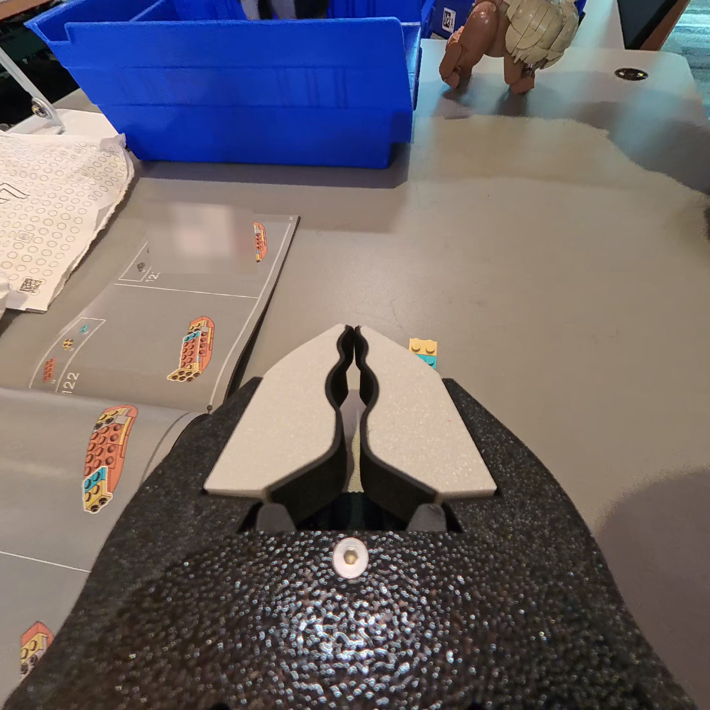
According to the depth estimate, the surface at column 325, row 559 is 4.9 cm from the camera.
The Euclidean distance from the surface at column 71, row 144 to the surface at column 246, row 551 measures 41.8 cm.
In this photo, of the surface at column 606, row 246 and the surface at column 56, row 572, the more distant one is the surface at column 606, row 246.
